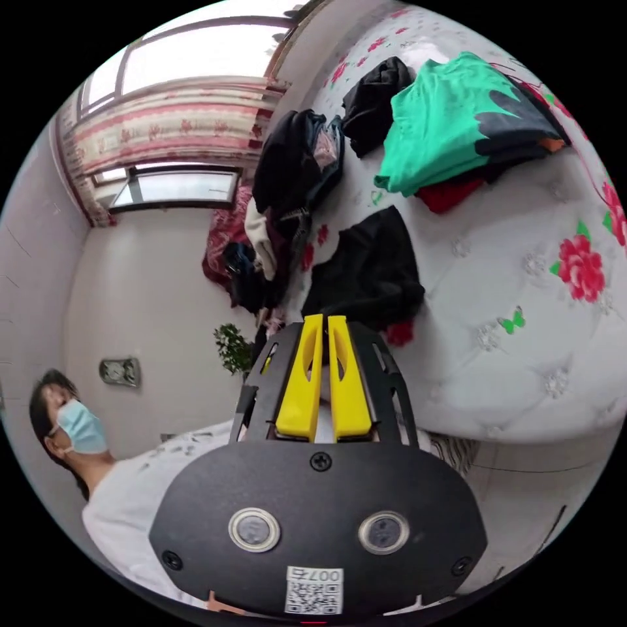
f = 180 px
lens-to-point column 163, row 268 distance (feet): 4.7
deeper of point column 169, row 384 and point column 292, row 205: point column 169, row 384
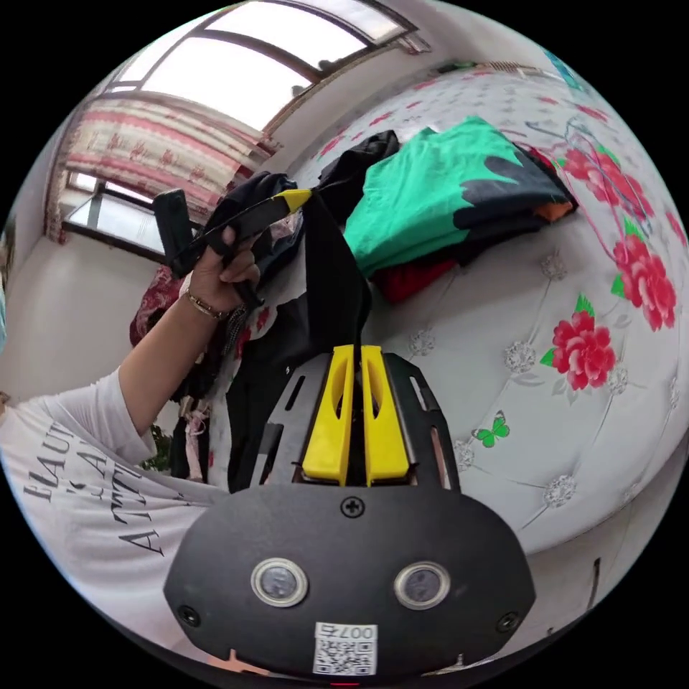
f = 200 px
lens-to-point column 269, row 296 distance (feet): 1.9
deeper of point column 472, row 233 and point column 336, row 199: point column 336, row 199
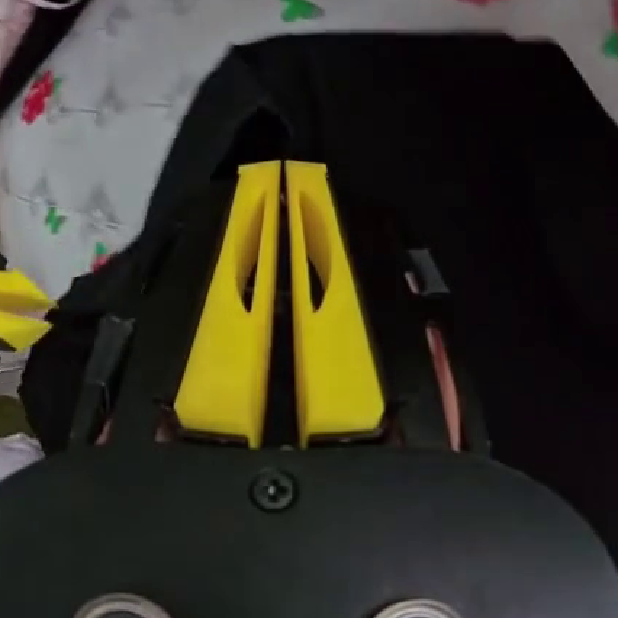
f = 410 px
lens-to-point column 142, row 0 distance (feet): 1.0
deeper of point column 340, row 372 and point column 113, row 79: point column 113, row 79
